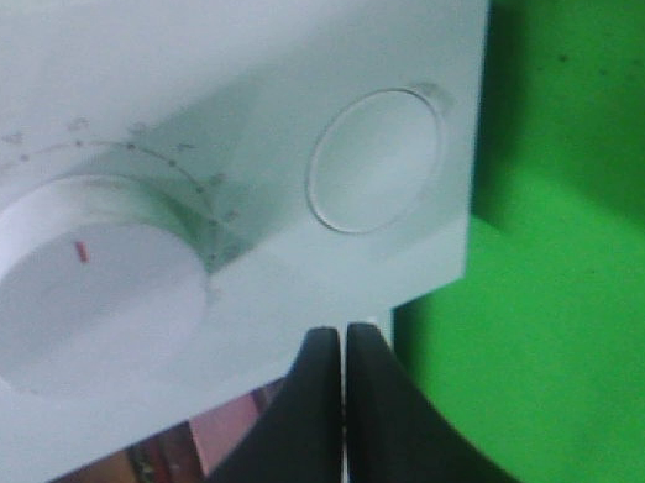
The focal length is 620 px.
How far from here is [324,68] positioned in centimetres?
11.6

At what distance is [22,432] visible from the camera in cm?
12.8

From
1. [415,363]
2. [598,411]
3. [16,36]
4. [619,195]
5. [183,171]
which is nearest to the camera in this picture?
[16,36]

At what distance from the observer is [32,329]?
0.327 ft

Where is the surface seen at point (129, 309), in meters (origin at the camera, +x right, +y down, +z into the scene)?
(-0.032, 0.011, 0.105)

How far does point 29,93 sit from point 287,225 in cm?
5.5

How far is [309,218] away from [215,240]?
2.1 centimetres

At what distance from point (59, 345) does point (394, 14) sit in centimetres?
8.4

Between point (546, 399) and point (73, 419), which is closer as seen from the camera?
point (73, 419)

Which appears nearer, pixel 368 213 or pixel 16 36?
pixel 16 36

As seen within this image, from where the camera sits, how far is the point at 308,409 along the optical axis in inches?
3.43

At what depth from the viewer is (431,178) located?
0.472 ft

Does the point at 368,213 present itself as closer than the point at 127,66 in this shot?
No

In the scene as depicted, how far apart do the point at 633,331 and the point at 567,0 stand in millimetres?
75

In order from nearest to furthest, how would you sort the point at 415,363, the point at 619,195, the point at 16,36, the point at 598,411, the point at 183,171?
the point at 16,36, the point at 183,171, the point at 619,195, the point at 598,411, the point at 415,363

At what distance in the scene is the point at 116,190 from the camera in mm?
104

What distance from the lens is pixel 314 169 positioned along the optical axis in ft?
0.416

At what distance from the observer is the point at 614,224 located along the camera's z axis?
13.8 centimetres

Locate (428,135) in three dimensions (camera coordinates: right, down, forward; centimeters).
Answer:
(2.3, -2.4, 13.6)

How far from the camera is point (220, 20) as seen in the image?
0.338ft

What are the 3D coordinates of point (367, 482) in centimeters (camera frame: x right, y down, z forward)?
(0.5, 2.7, 7.1)

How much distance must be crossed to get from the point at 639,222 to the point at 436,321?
100 millimetres

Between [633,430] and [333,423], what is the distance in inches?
3.89
